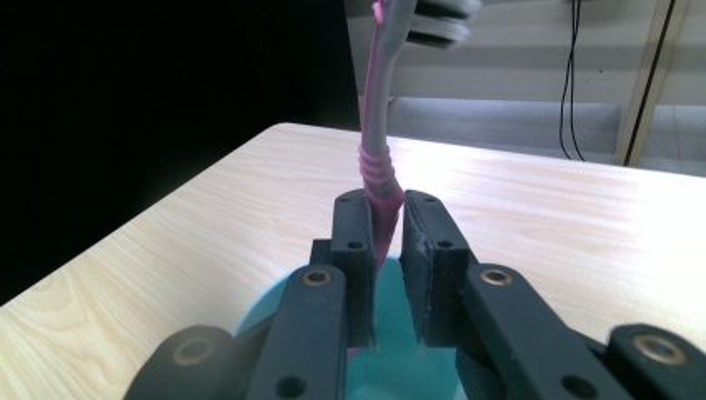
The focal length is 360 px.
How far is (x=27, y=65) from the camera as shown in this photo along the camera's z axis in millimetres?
775

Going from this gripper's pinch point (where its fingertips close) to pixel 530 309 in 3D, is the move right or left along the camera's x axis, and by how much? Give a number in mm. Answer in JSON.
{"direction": "right", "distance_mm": 21}

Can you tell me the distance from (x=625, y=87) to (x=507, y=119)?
41.2cm

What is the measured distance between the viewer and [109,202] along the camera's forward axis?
0.951 m

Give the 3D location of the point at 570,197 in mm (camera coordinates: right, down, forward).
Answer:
(181, -2, 299)

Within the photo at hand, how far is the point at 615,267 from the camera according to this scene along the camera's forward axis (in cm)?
23.8

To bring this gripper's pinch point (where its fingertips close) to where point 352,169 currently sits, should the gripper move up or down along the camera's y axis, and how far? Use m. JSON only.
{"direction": "up", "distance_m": 0.040}

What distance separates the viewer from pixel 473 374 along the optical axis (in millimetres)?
69

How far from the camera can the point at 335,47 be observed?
1283mm

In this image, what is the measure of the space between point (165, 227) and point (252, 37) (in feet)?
3.297

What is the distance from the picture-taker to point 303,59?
1.284 m

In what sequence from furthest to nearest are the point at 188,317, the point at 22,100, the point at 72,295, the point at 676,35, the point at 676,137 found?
1. the point at 676,137
2. the point at 676,35
3. the point at 22,100
4. the point at 72,295
5. the point at 188,317

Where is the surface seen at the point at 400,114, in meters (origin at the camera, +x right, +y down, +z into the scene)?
(0.241, -0.427, 1.814)

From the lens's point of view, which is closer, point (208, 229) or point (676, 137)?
point (208, 229)

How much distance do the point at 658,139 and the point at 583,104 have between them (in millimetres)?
292

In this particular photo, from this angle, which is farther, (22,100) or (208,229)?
(22,100)

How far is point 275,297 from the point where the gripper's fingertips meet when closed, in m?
0.062

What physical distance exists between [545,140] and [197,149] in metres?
1.278

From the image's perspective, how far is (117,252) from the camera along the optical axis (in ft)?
1.226

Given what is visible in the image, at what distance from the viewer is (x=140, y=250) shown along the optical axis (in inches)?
14.52

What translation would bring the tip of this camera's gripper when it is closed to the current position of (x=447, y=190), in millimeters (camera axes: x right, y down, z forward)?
(80, -15, 228)

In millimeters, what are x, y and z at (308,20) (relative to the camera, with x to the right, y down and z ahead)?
(-146, -601, 1214)

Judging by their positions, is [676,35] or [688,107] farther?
[688,107]

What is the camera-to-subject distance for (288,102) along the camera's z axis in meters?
1.360

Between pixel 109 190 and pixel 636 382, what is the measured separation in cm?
112.5

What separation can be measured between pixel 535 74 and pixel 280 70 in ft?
2.907

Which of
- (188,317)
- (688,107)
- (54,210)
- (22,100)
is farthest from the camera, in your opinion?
(688,107)
